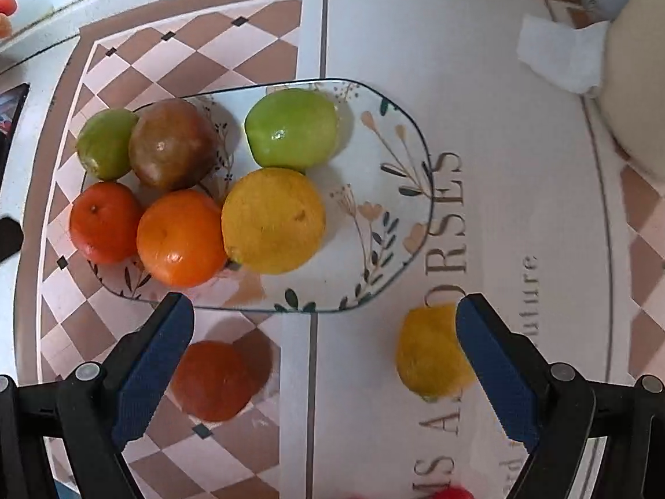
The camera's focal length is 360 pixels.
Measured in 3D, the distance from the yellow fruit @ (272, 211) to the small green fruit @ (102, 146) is 14.5 cm.
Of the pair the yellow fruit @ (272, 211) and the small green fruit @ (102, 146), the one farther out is the small green fruit.
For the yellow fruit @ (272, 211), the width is 5.7 cm.
